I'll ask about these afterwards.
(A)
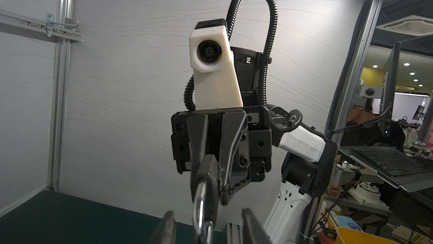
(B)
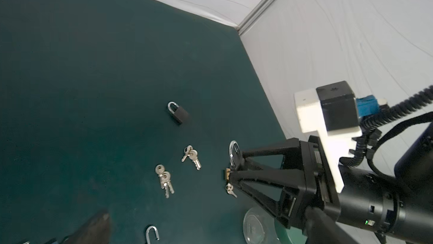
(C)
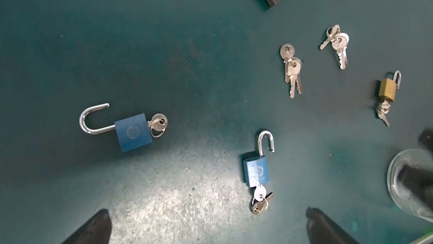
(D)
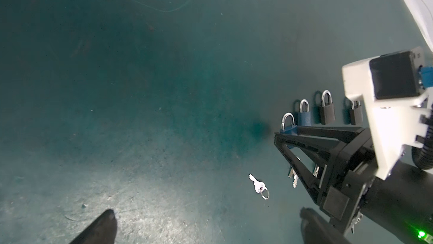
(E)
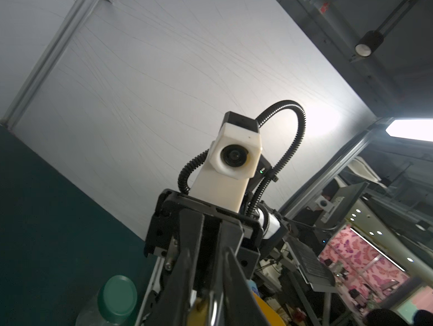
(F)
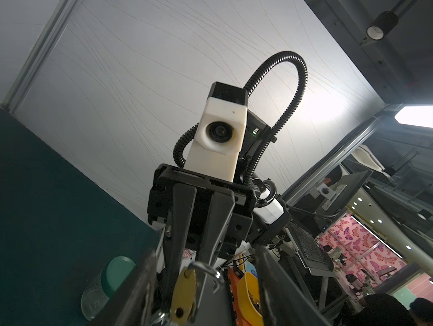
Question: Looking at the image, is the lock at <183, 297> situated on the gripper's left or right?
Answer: left

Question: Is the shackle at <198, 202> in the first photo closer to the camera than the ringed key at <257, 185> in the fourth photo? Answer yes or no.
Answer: yes

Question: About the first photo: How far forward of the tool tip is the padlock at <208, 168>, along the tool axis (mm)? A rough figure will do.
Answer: 38 mm

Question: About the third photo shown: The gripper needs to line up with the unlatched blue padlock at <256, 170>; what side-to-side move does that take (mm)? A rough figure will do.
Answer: right: 51 mm

